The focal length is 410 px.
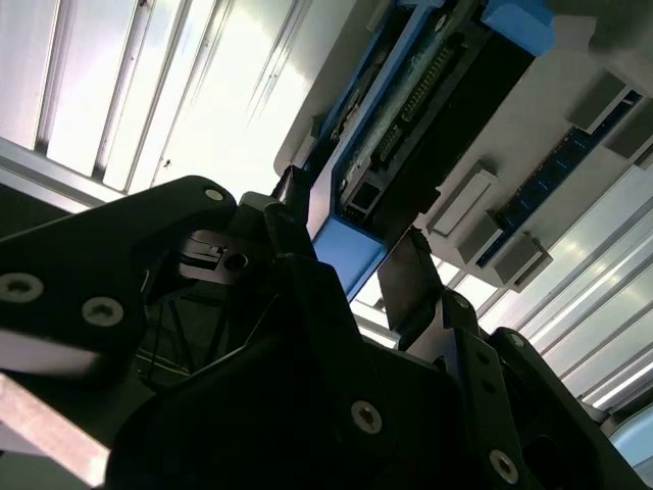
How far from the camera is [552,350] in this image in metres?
0.363

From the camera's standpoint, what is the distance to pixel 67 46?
0.792 ft

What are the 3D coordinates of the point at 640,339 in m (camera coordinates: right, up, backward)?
(0.279, -0.085, -0.353)

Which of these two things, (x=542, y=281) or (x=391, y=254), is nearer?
(x=391, y=254)

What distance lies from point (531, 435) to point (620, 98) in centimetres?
21.2

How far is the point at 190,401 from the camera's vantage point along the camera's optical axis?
62 millimetres

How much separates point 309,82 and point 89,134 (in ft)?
0.499

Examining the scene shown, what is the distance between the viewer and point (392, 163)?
0.380 ft

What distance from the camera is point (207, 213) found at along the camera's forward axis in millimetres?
96

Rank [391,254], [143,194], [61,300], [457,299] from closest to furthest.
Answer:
[61,300]
[143,194]
[457,299]
[391,254]

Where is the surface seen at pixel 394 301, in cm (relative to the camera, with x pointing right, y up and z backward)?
(2.4, -2.0, -13.8)

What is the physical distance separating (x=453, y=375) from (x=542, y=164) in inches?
8.84

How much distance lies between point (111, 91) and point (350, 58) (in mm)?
152

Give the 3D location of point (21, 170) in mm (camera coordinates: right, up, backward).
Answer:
(-212, 51, -281)

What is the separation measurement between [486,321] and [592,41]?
0.269m

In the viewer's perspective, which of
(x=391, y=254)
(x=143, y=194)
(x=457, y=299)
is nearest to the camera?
(x=143, y=194)

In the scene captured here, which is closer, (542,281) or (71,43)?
(71,43)

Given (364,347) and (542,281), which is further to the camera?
(542,281)

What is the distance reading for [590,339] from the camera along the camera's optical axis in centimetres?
35.5

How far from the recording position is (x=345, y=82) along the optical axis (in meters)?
0.242

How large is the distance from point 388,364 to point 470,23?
8.3 centimetres

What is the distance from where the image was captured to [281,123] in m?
0.263

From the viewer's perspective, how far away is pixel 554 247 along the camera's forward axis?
308 mm
